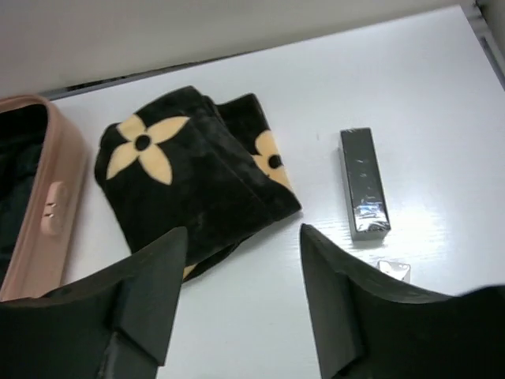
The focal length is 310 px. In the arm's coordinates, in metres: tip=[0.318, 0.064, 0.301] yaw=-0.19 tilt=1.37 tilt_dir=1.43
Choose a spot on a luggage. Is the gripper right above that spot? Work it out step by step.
Luggage: at (39, 208)
Where the gripper would land: (305, 308)
Error right in the image ≈ -0.333 m
Error up in the image ≈ 0.123 m
Image right, in the arm's axes = (cos(yaw), sin(yaw)) = (cos(-0.19), sin(-0.19)) = (0.982, -0.189)
Image up, in the arm's axes = (-sin(yaw), cos(yaw)) = (0.189, 0.982)
Move = error right × image right + error up × image up = -0.333 × (0.982, -0.189) + 0.123 × (0.189, 0.982) = (-0.304, 0.184) m
Goal = tip + move = (0.318, 0.064) + (-0.304, 0.184) = (0.014, 0.248) m
Distance to move = √((-0.304)² + 0.184²) = 0.355 m
Lined up (within 0.02 m)? 0.355 ≥ 0.02, so no
